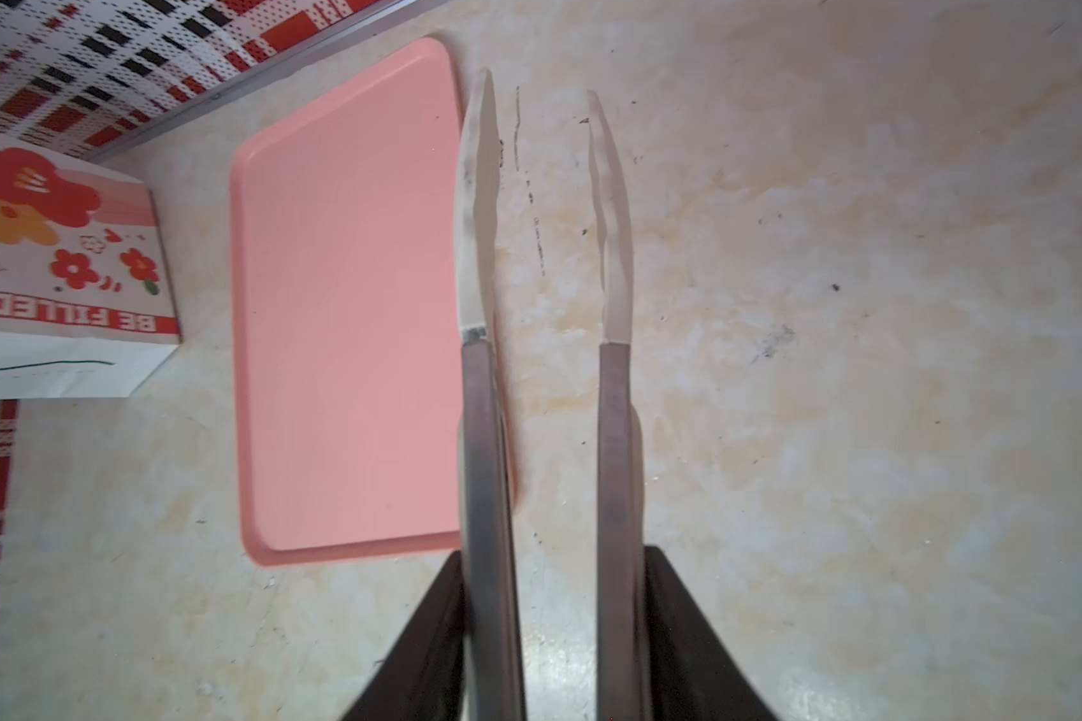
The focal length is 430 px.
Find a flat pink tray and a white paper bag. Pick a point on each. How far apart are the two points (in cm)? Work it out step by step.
Flat pink tray: pixel (348, 323), depth ≈ 36.4 cm
White paper bag: pixel (43, 258), depth ≈ 37.8 cm
Offset across the image ≈ 28.0 cm
Depth offset = 37.8 − 36.4 = 1.4 cm
Distance = √(offset across the image² + depth offset²) = √(28.0² + 1.4²) = 28.0 cm
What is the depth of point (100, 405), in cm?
49.7
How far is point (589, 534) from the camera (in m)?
0.273
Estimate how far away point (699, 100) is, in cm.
28.0
